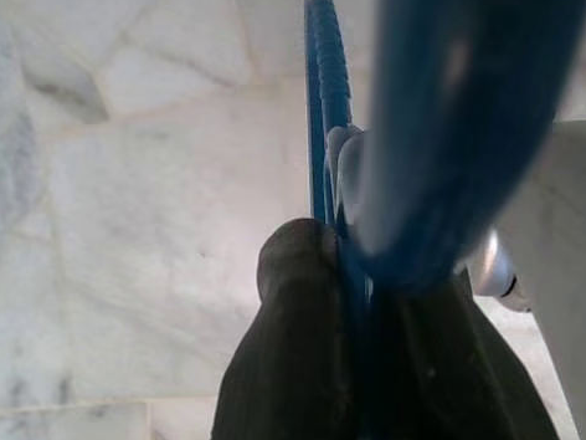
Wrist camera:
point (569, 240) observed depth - 6.6 in
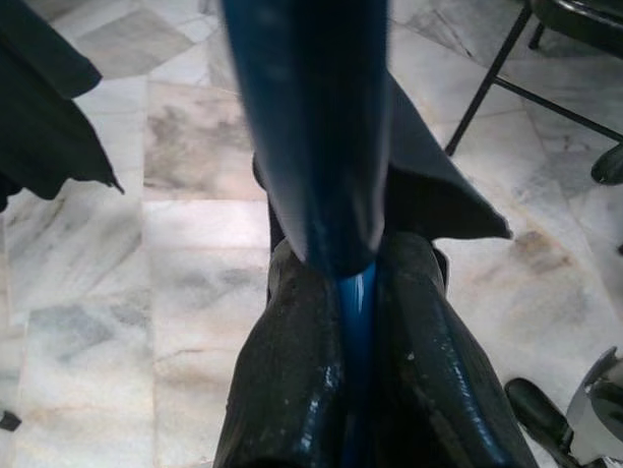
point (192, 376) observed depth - 30.7 in
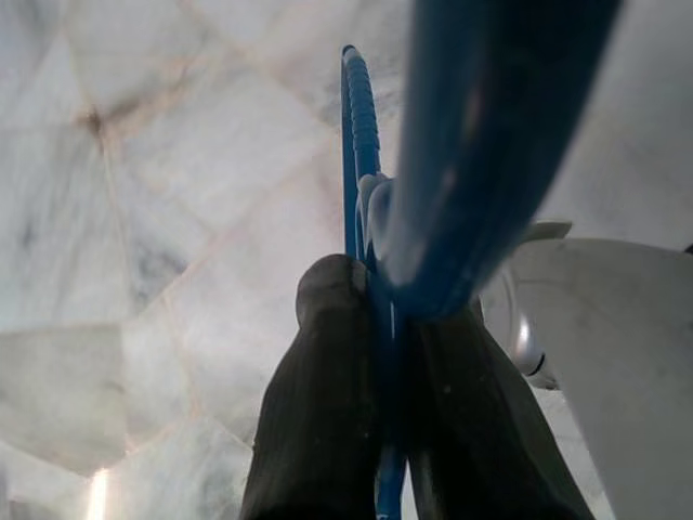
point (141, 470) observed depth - 27.6 in
